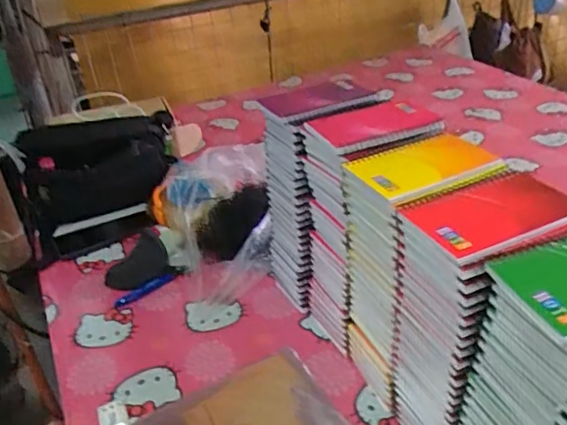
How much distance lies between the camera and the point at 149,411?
652 mm

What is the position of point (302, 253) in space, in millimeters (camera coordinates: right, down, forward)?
(26, 55, 734)

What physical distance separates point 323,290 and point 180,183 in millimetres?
345

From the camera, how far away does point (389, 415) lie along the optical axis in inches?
24.12

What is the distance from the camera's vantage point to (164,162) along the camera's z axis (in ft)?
3.350

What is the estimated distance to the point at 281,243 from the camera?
0.771 metres

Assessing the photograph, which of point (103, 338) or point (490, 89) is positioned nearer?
point (103, 338)

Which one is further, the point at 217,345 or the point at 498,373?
the point at 217,345

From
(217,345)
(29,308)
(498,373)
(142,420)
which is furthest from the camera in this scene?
(29,308)

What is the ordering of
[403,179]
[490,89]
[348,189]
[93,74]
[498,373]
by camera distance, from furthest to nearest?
[93,74]
[490,89]
[348,189]
[403,179]
[498,373]

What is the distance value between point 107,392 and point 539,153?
0.883 metres

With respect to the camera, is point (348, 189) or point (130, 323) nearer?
point (348, 189)

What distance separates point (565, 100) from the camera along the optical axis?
1.237 metres

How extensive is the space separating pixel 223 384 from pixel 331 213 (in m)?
0.254

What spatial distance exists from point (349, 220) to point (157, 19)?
107.3 centimetres

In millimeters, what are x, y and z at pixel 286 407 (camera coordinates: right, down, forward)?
(3, 227, 640)

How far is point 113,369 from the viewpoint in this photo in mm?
712

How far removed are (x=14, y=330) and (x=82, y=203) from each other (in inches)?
10.16

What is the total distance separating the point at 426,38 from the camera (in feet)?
5.854

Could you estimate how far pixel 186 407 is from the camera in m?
0.654

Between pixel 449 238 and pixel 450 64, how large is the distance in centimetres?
130.8

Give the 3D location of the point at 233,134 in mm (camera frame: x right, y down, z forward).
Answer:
(-119, -188, 1320)

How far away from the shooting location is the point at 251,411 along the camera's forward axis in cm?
64.2
